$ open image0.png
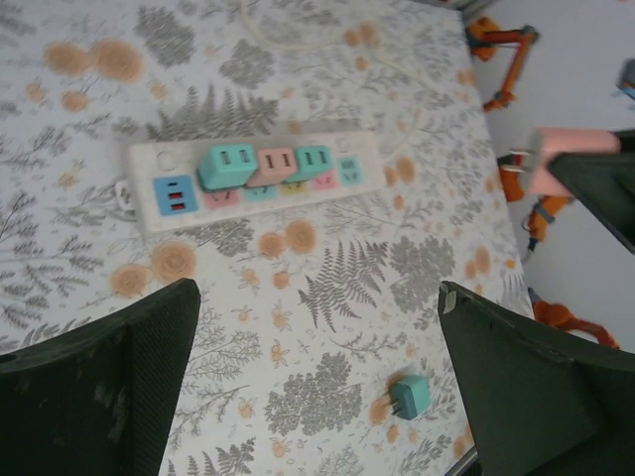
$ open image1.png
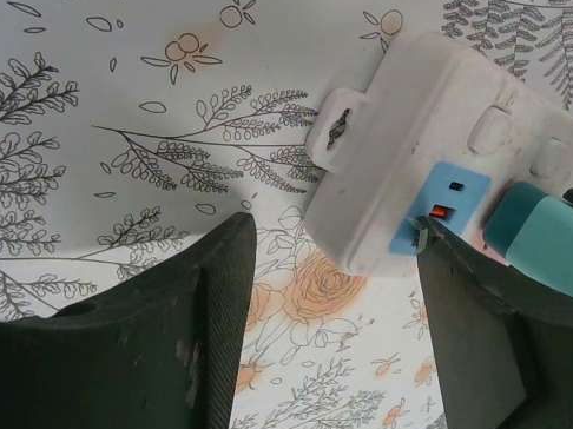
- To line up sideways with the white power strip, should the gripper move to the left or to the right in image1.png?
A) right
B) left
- A
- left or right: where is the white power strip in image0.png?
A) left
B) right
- A
